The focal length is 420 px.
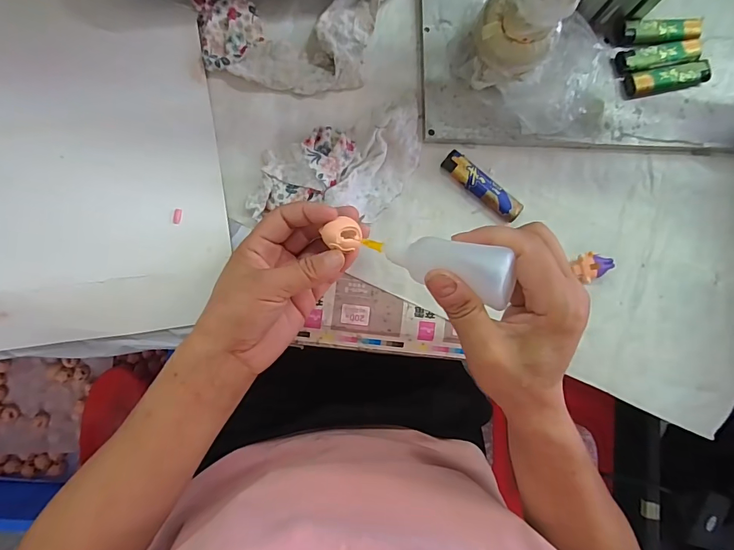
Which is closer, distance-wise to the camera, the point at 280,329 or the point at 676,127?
the point at 280,329

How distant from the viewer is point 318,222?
0.302 metres

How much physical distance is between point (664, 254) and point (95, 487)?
49.1 centimetres

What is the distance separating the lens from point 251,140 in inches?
13.94

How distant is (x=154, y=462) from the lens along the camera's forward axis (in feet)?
0.908

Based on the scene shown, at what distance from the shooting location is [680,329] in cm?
37.9

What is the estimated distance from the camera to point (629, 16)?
1.259ft

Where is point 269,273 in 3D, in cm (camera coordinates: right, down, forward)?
(-6.6, -0.1, 27.9)

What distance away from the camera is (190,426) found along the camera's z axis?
0.929 feet

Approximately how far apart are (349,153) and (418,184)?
0.067 meters

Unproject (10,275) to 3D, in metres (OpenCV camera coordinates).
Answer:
(-0.264, 0.001, 0.309)

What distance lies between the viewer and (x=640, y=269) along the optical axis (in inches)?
14.75

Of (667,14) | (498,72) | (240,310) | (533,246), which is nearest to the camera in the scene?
(533,246)

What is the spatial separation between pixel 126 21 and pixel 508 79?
1.071 ft

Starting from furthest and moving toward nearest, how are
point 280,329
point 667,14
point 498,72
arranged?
point 667,14
point 498,72
point 280,329

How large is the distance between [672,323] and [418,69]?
325 mm

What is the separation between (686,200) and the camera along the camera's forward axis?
387 millimetres

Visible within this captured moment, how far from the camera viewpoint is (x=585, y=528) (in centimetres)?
28.9

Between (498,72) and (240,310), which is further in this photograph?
(498,72)

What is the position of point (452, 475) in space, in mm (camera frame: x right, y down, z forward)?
(72, 170, 352)

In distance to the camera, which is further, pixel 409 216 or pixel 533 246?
pixel 409 216

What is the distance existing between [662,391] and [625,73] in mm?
290

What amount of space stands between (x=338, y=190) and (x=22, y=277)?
24.5 centimetres
